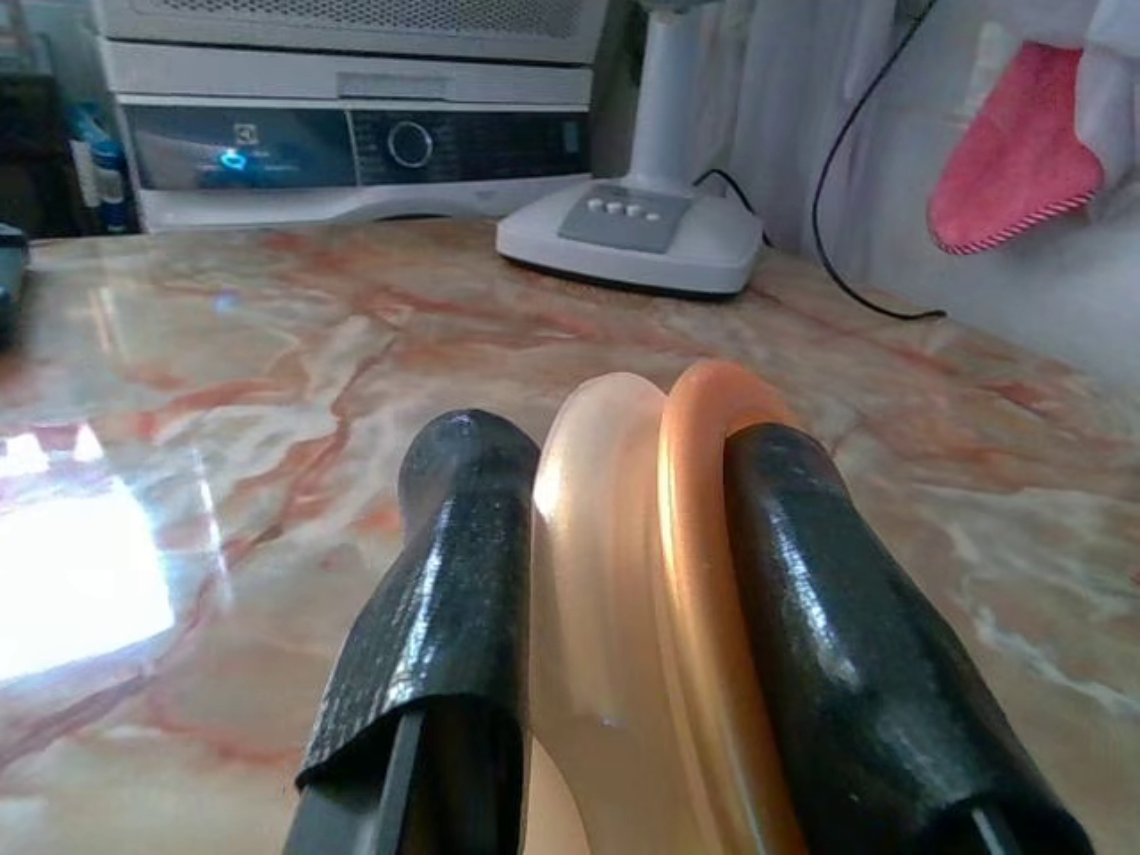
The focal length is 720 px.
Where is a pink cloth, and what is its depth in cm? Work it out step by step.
Position in the image: (1019, 170)
Endpoints: (972, 125), (1089, 200)
Size in pixels = sqrt((1089 - 972)^2 + (200 - 125)^2) = 139 px
True size ≈ 11.5 cm
Depth = focal length * true size / size in pixels = 720 * 11.5 / 139 = 59.6 cm
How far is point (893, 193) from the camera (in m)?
0.74
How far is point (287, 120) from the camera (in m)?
0.75
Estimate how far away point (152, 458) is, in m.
0.35
